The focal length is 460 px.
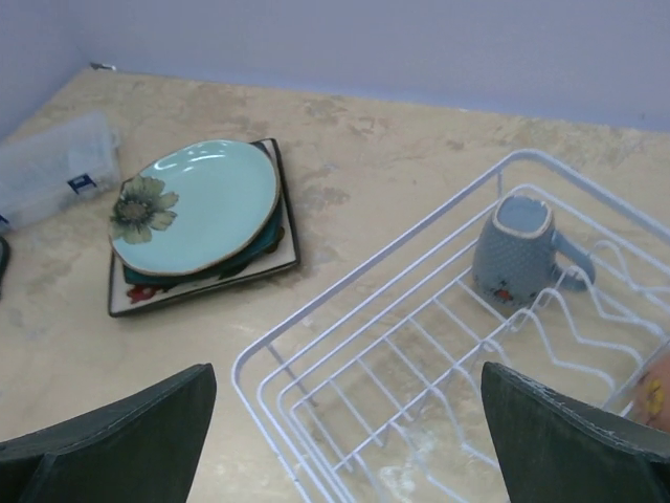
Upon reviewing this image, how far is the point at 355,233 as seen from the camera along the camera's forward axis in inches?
20.00

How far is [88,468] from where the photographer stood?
75 millimetres

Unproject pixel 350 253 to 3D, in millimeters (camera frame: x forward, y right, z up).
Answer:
(494, 17, -2)

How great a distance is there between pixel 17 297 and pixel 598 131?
28.32 inches

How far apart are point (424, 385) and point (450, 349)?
0.136ft

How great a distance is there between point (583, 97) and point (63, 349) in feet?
2.138

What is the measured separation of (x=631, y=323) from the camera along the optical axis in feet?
1.276

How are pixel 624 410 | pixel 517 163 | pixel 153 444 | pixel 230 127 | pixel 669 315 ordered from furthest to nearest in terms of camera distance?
pixel 230 127, pixel 517 163, pixel 669 315, pixel 624 410, pixel 153 444

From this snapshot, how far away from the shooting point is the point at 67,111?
30.39 inches

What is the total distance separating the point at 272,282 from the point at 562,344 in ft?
0.949

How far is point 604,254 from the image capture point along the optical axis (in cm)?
43.5

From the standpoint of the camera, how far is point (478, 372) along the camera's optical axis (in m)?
0.392

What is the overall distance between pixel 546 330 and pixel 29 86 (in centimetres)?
87.6

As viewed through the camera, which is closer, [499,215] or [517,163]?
[499,215]

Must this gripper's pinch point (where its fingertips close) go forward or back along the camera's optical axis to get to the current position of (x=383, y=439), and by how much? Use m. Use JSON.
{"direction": "forward", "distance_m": 0.230}

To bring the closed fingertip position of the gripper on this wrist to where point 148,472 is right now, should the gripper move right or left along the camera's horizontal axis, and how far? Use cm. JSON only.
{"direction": "left", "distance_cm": 4.3}

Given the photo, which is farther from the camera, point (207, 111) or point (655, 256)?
point (207, 111)

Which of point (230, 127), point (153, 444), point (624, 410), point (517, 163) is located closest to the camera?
point (153, 444)

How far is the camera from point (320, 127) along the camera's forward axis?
2.055 feet

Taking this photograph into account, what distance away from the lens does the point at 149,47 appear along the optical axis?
76.4 cm

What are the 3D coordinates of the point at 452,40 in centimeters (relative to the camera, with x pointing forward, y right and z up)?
(54.1, 14.2, 25.4)

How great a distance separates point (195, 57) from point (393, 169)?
40.7cm

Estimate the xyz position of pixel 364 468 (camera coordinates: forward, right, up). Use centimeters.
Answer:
(36.4, 2.4, -17.6)

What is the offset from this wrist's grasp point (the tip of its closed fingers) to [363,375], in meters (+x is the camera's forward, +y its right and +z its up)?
(0.266, 0.023, -0.075)

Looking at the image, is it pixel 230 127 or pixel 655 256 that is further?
pixel 230 127

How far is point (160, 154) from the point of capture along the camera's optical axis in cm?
65.6

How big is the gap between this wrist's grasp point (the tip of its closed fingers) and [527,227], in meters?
0.247
